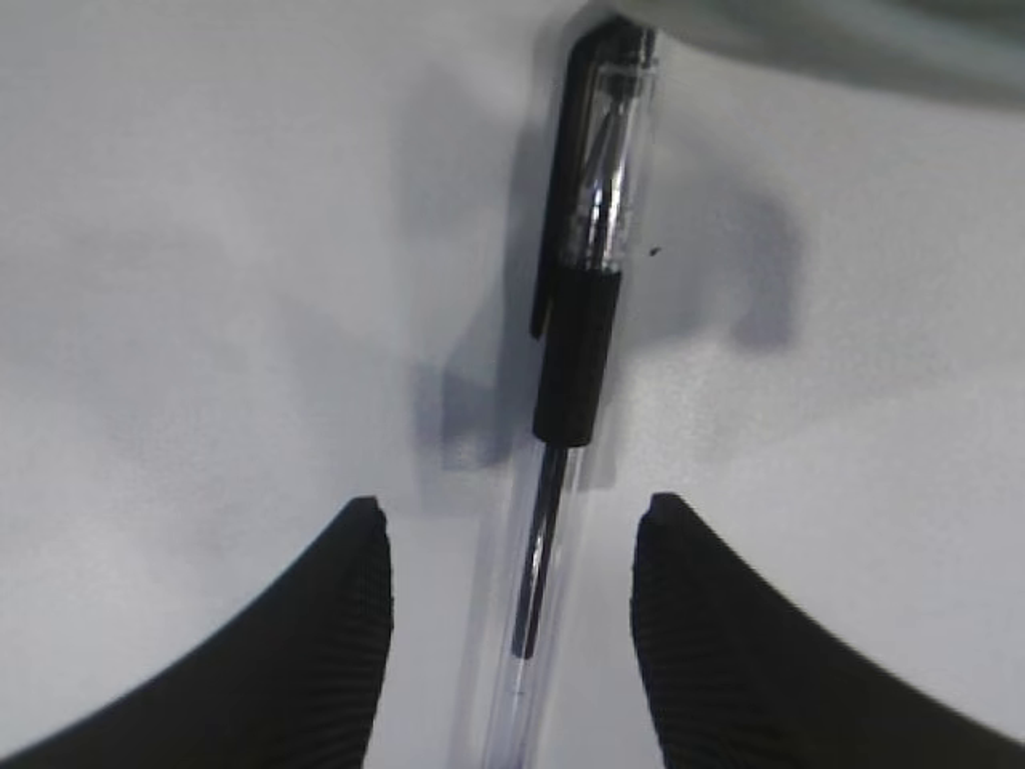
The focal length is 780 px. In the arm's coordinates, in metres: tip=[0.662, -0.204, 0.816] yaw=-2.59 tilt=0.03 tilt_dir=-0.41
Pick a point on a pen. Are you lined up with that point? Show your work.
Pen: at (575, 369)
Going straight down, the gripper lands at: (507, 449)
Offset right in the image ≈ 0.011 m
Offset up in the image ≈ 0.018 m
Image right, in the arm's axes = (cos(yaw), sin(yaw)) = (cos(-2.59), sin(-2.59)) = (-0.852, -0.524)
Image up, in the arm's axes = (-sin(yaw), cos(yaw)) = (0.524, -0.852)
Move = offset right * image right + offset up * image up = 0.011 * (-0.852, -0.524) + 0.018 * (0.524, -0.852) = (0.000, -0.021) m
New position = tip + move = (0.662, -0.204) + (0.000, -0.021) = (0.662, -0.225) m
Length of the move = sqrt(0.000^2 + (-0.021)^2) = 0.021 m
Lined up (within 0.02 m)? 0.021 >= 0.02, so no
